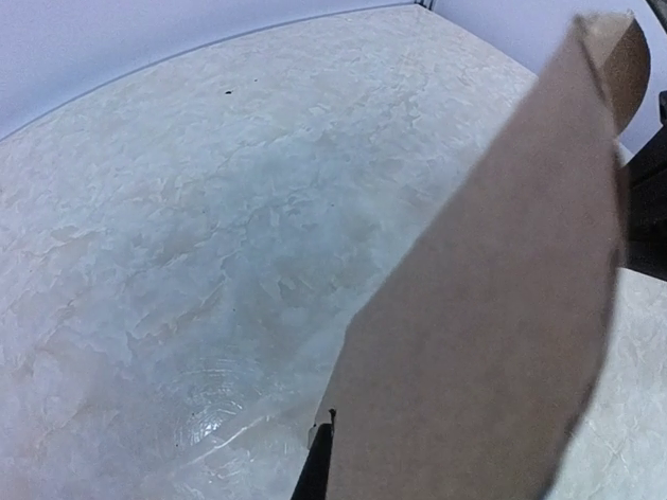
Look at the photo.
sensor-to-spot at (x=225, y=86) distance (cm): 37.3
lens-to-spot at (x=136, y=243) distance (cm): 25.6
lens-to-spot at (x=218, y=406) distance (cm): 20.4
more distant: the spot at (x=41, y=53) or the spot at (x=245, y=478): spot at (x=41, y=53)
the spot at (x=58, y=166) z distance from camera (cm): 28.9
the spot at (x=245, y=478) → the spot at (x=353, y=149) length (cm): 27.8
